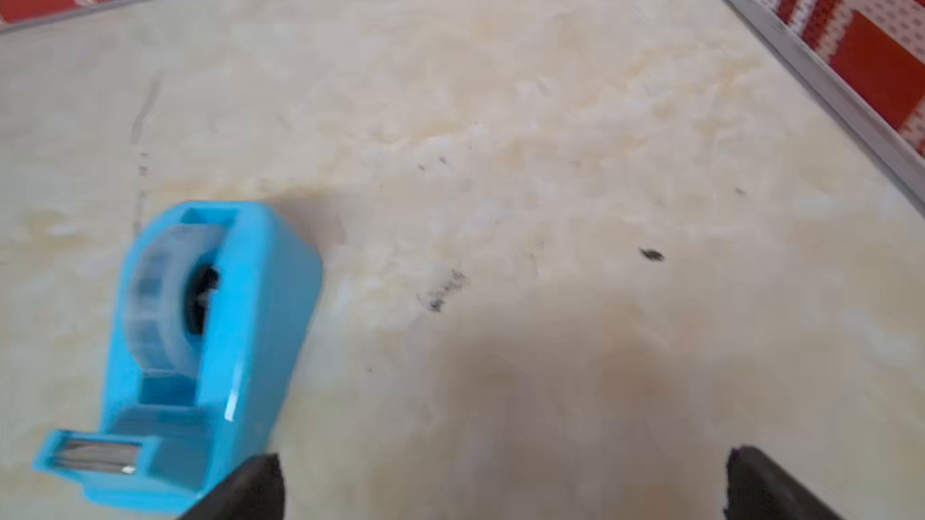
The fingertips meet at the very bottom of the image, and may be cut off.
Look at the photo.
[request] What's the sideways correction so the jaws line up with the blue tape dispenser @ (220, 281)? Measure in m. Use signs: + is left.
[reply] +0.100
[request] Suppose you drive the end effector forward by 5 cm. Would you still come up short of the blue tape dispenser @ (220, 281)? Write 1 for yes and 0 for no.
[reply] 1
